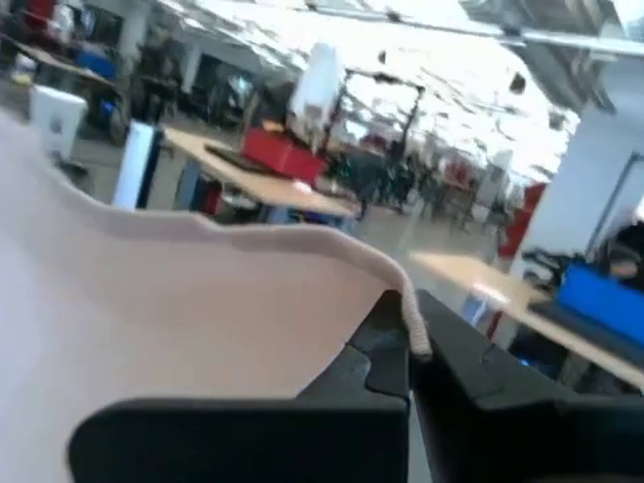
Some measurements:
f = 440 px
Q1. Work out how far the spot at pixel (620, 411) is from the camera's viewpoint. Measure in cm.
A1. ~3.4 centimetres

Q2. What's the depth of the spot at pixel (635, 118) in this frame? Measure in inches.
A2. ~139.4 inches

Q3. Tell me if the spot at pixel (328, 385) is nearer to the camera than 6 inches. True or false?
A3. true

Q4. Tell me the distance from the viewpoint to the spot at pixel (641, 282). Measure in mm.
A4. ~2208 millimetres

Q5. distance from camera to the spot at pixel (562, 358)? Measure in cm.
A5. ~244.0 centimetres

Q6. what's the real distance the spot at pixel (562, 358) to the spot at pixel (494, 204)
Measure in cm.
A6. ~253.4 centimetres

